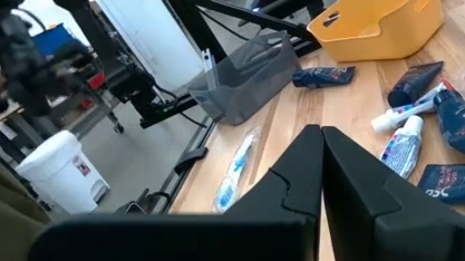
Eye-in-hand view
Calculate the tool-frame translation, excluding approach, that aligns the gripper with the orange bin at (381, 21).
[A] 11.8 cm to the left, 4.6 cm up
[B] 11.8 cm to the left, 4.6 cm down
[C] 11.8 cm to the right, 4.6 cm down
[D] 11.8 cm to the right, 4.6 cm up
C
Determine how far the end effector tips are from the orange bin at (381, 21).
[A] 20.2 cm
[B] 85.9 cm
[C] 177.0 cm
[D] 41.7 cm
D
